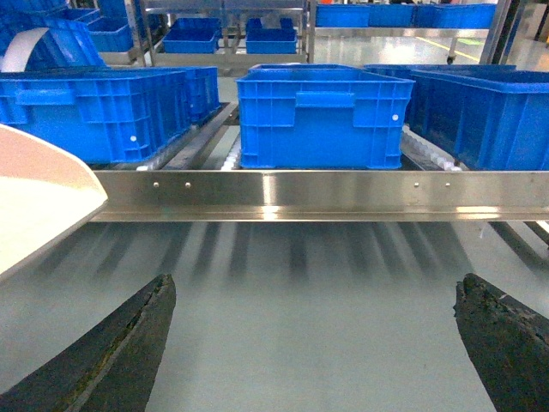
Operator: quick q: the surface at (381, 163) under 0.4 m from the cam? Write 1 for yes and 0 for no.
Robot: 0
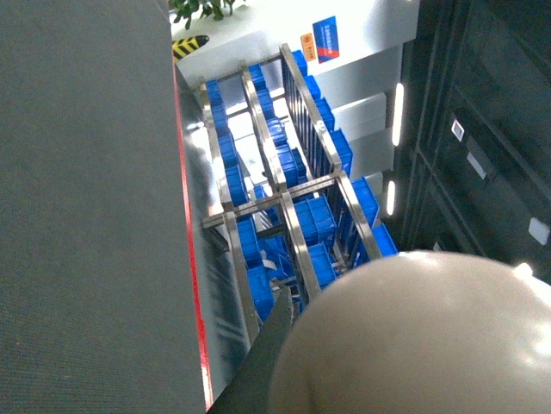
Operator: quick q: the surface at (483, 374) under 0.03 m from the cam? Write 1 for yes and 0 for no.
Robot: 0
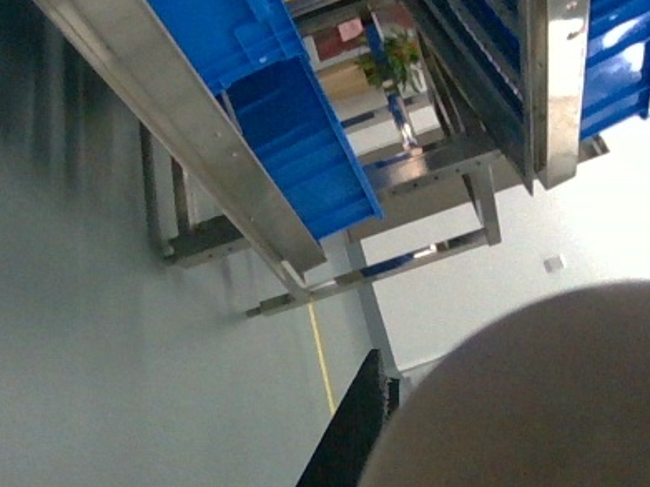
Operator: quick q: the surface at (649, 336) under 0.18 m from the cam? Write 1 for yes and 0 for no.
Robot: 1
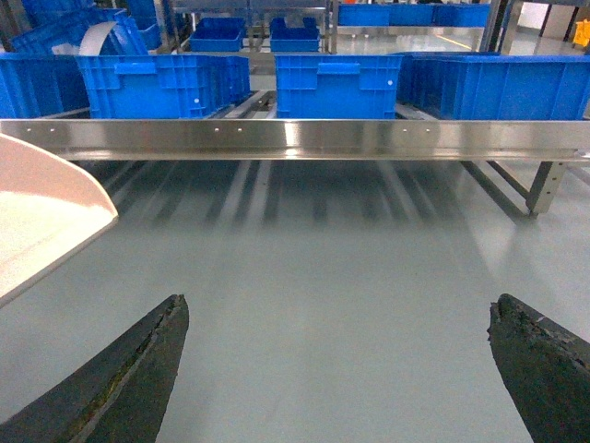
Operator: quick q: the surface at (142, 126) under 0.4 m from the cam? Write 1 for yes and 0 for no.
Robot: 0
